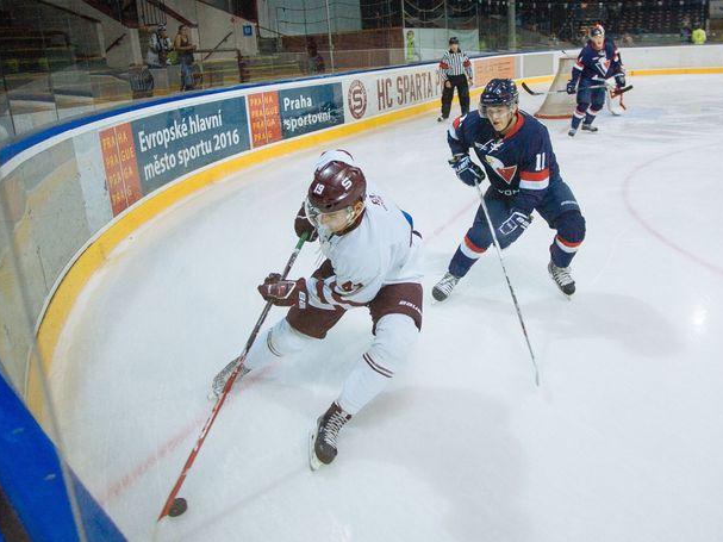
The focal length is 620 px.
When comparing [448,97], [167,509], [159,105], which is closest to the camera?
[167,509]

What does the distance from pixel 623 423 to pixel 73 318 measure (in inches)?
103

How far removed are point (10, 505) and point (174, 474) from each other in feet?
2.98

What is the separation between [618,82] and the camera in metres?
8.27

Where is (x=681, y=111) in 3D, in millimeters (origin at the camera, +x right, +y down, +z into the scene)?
(4997, -2489, 9618)

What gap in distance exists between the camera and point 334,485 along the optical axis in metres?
1.95

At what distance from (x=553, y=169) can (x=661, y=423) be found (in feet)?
4.64

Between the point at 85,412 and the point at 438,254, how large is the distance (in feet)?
7.86

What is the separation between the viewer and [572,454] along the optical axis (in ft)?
6.74

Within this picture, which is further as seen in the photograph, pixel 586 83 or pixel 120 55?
pixel 586 83

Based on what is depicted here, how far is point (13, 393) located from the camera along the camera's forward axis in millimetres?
1265

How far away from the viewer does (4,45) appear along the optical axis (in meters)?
3.22

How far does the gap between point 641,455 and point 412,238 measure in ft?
3.50

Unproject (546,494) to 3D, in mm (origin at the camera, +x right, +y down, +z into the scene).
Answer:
(561, 680, 1874)

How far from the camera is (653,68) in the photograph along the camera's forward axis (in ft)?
52.6

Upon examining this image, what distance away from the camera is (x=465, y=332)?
2.96 metres

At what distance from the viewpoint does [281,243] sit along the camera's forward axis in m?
4.34

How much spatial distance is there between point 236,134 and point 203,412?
15.8 feet

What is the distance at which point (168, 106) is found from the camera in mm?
5376

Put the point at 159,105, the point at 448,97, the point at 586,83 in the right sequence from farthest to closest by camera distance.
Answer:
the point at 448,97, the point at 586,83, the point at 159,105

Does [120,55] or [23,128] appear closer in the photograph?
[23,128]

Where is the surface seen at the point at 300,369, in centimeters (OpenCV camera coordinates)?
(-26, 42, 264)

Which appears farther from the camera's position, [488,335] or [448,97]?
[448,97]
